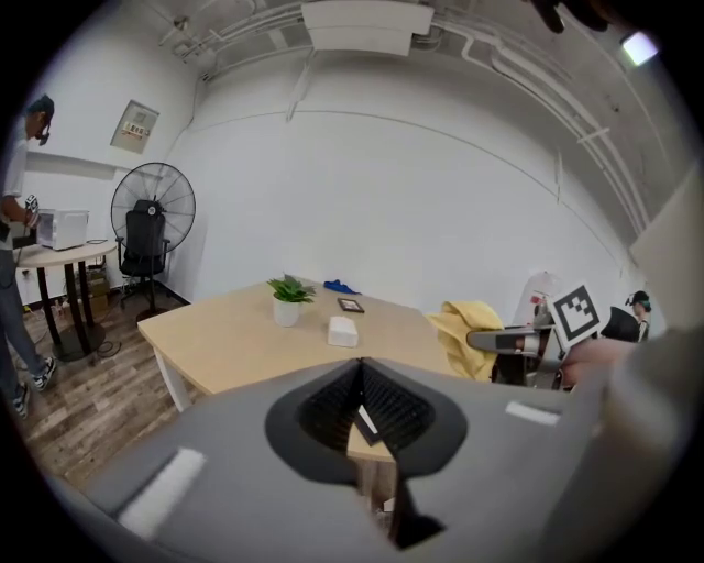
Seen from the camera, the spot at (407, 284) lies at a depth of one hundred fourteen centimetres.
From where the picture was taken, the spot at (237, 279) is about one hundred thirty-one centimetres away.
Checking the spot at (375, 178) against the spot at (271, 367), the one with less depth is the spot at (271, 367).
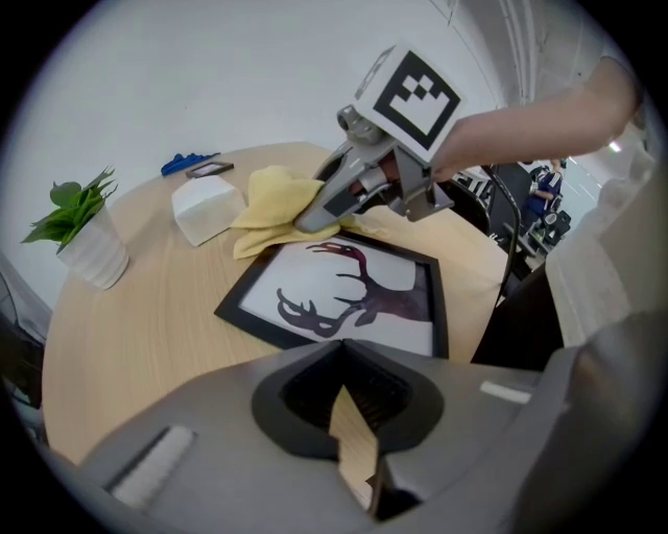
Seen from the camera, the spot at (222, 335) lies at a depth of eleven centimetres.
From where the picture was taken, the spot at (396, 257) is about eighteen centimetres away.
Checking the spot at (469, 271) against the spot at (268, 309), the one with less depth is the spot at (268, 309).
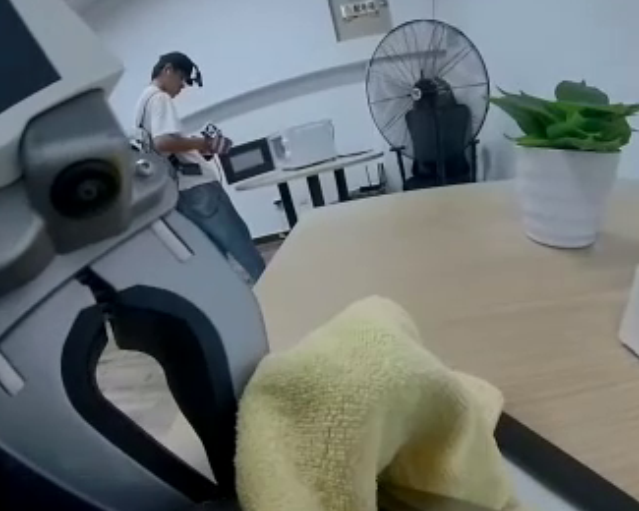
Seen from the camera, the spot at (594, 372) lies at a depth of eleven centimetres.
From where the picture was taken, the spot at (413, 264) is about twenty-nine centimetres away.
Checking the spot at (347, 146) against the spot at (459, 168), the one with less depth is the spot at (459, 168).
